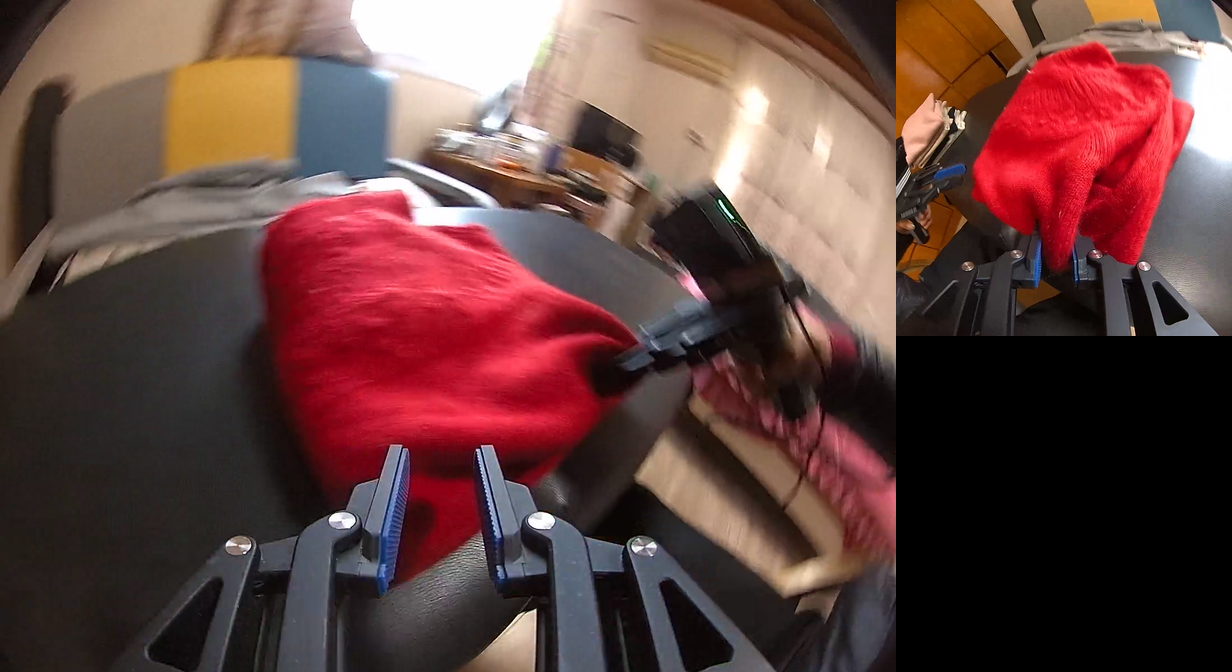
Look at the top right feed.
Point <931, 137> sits 39.6 centimetres from the camera.
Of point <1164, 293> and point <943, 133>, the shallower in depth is point <1164, 293>.
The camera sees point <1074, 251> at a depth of 8.4 centimetres.
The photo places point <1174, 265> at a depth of 10.8 centimetres.
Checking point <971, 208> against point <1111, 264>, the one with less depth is point <1111, 264>.
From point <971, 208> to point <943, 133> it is 35.9 centimetres.
